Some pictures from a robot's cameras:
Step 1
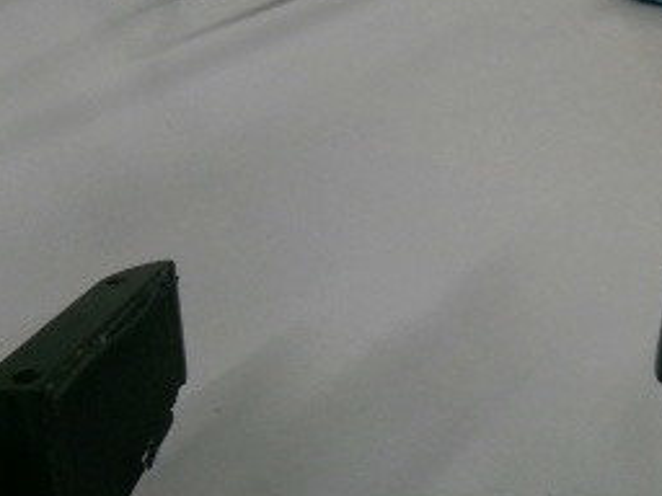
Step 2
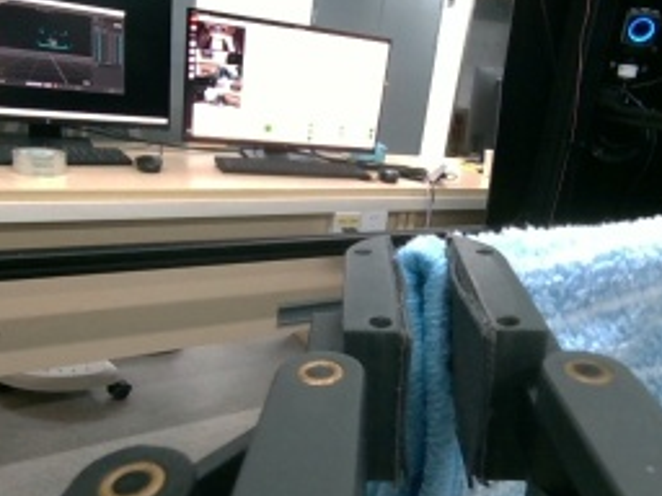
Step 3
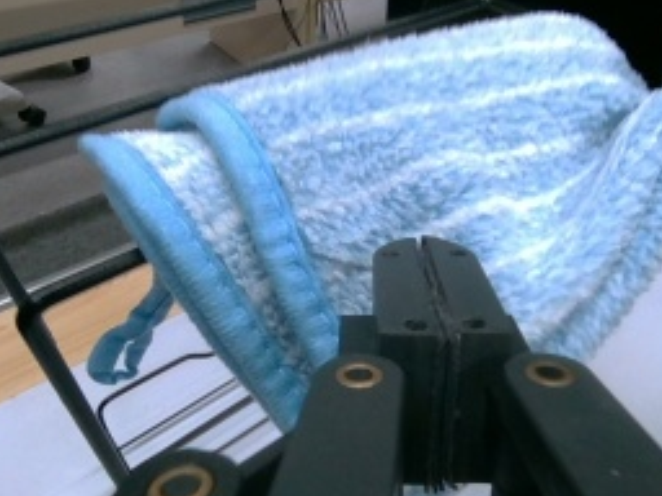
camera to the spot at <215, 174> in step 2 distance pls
It's about 144.6 centimetres away.

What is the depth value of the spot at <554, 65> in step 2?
Somewhere near 129.6 centimetres.

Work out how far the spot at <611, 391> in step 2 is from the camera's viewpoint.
The depth is 6.3 centimetres.

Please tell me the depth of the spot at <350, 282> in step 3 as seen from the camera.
It's roughly 10.1 centimetres from the lens.

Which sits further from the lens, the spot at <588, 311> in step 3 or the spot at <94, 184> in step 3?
That would be the spot at <94, 184> in step 3.

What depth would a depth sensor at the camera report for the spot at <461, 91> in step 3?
About 12.8 centimetres from the camera.

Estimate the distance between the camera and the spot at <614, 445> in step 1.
I'd estimate 11.7 centimetres.

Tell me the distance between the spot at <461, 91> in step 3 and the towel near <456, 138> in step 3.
1.6 centimetres or so.

